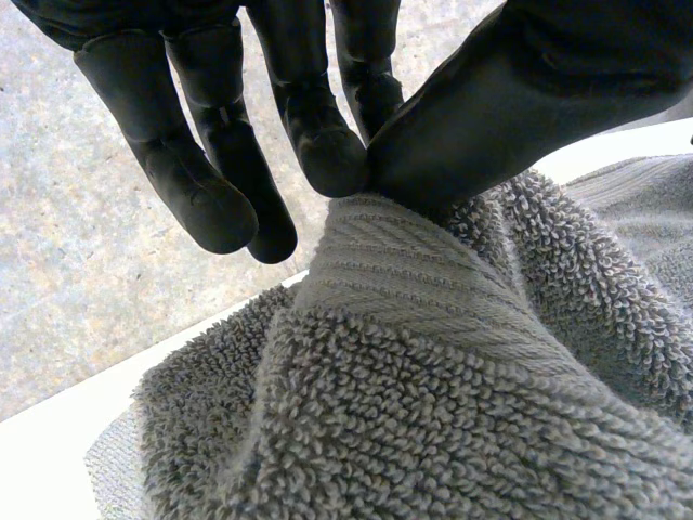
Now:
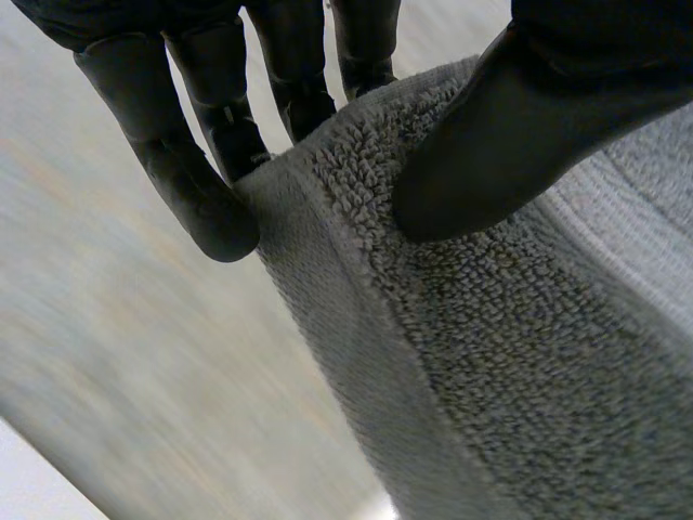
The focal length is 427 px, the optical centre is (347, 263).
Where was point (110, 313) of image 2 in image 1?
out of view
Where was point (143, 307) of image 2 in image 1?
out of view
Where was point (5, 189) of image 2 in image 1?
out of view
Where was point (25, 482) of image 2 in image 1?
out of view
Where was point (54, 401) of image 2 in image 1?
out of view
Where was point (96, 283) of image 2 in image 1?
out of view
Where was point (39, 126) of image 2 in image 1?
out of view
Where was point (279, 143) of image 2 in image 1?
hidden
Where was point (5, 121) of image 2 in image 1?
out of view
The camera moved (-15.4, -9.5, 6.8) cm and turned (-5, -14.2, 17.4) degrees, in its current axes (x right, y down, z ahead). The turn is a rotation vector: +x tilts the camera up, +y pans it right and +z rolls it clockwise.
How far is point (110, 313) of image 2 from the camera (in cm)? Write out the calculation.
In image 1: out of view, so can't triangulate
Depth by eye ≈ 51.7 cm
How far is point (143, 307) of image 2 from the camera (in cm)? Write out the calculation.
In image 1: out of view, so can't triangulate
Depth by eye ≈ 52.4 cm
